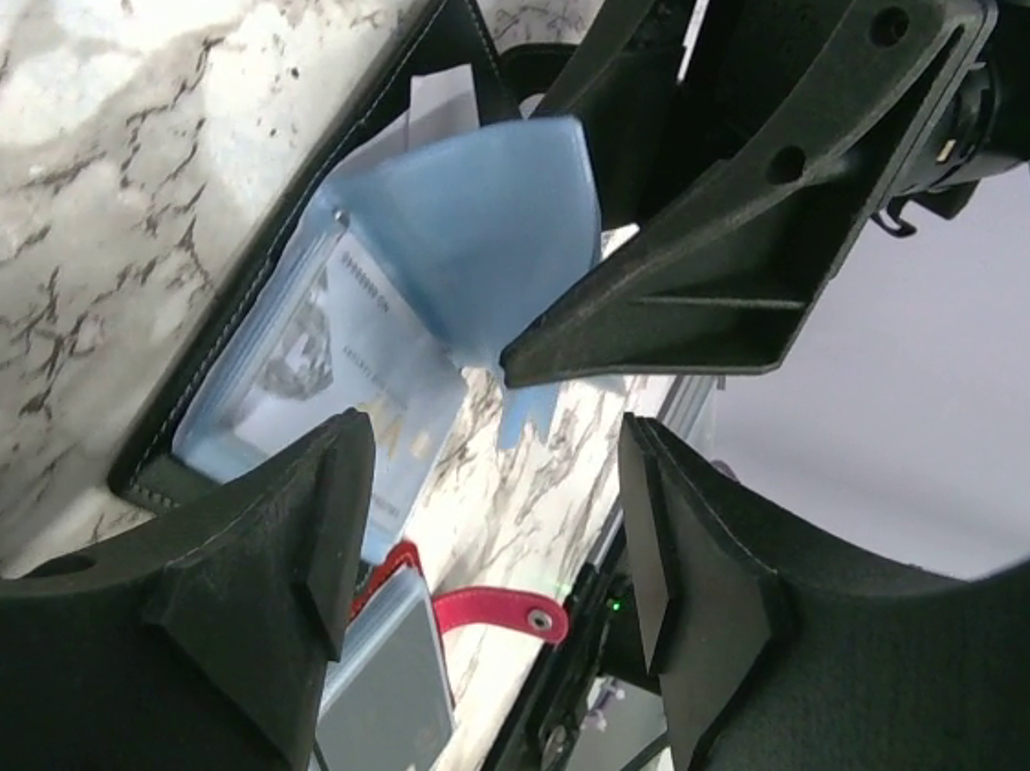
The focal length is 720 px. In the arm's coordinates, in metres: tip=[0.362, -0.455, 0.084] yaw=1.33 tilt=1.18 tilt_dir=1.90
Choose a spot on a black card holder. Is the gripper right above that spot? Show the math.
Black card holder: at (440, 37)
Where the gripper would land: (305, 387)
Error right in the picture ~ 0.067 m
Error up in the picture ~ 0.080 m
Picture right, in the arm's axes = (cos(yaw), sin(yaw)) = (cos(1.33), sin(1.33)) = (0.238, 0.971)
Picture up, in the arm's axes = (-sin(yaw), cos(yaw)) = (-0.971, 0.238)
Move = error right * picture right + error up * picture up = 0.067 * (0.238, 0.971) + 0.080 * (-0.971, 0.238) = (-0.062, 0.084) m
Target = tip + move = (0.362, -0.455) + (-0.062, 0.084) = (0.300, -0.371) m
Length of the move = sqrt((-0.062)**2 + 0.084**2) = 0.104 m
Lined up (within 0.02 m)? 0.104 >= 0.02, so no
